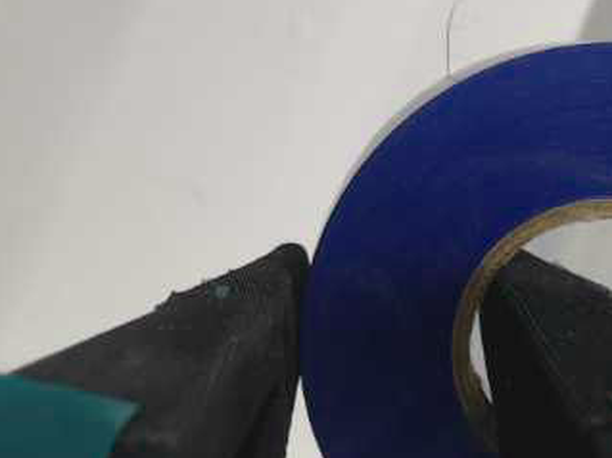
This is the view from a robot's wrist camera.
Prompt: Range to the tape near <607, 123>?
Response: 0.132 meters.

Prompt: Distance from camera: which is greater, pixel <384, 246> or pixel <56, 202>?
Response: Pixel <56, 202>.

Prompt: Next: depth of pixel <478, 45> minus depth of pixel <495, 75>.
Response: 0.197 meters.

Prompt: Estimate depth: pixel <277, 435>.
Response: 0.139 meters.

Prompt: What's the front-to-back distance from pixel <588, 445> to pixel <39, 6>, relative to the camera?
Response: 0.242 meters.

